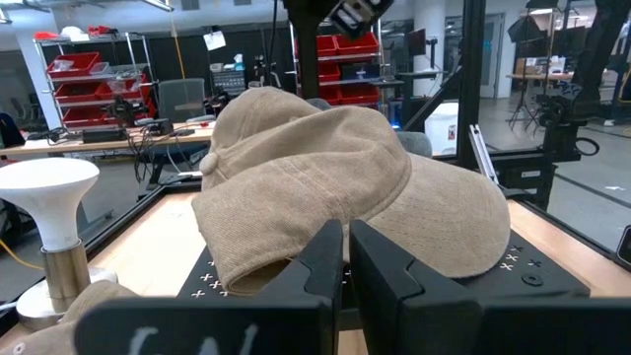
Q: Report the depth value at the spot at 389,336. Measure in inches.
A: 2.7 in
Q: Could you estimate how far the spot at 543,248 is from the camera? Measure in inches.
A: 17.0 in
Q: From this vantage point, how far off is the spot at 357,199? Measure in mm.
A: 157 mm
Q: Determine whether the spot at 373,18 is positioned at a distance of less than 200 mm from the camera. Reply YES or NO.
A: NO
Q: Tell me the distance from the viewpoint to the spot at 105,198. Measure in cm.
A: 328.8 cm
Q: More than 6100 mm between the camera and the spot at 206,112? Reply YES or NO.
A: NO
